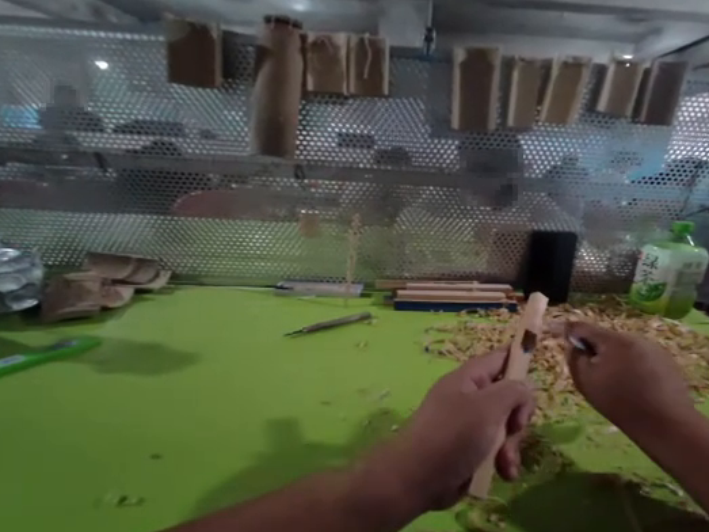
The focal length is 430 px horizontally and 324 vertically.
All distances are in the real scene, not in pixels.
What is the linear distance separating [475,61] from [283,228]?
75.8 cm

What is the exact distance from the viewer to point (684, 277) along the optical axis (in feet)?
1.980

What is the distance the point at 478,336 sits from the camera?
59.0cm

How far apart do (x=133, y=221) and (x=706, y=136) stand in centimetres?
128.5

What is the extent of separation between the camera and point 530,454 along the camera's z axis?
1.139 ft

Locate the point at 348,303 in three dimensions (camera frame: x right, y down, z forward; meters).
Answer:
(-0.006, 0.083, 0.726)

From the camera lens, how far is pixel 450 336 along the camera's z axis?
592 mm

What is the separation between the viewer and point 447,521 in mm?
288

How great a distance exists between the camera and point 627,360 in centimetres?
29.1

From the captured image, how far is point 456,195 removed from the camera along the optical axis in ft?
4.804

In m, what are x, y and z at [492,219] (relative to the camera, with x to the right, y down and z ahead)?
(0.435, -0.195, 1.298)

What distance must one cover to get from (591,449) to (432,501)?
203 mm

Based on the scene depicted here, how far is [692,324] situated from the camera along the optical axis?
0.594m

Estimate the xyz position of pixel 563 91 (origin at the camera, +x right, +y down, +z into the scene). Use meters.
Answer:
(0.312, -0.347, 0.603)

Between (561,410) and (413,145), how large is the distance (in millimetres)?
3228

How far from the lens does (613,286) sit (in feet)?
2.537
